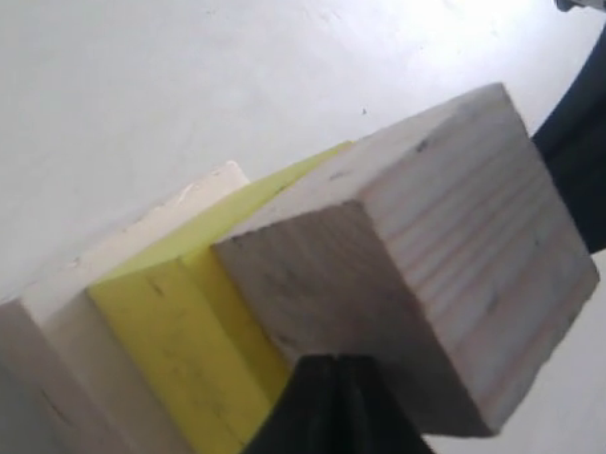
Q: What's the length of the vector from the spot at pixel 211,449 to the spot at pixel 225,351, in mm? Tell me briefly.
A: It's about 53 mm.
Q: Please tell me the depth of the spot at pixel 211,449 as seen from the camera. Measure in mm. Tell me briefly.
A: 186 mm, roughly.
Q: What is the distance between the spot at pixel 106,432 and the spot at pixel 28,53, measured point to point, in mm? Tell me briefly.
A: My estimate is 157 mm.
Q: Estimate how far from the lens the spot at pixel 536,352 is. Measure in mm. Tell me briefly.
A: Close to 113 mm.
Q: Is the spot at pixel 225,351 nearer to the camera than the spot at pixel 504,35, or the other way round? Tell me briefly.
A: Looks like the spot at pixel 225,351.
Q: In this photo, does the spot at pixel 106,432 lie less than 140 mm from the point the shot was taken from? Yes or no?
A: no
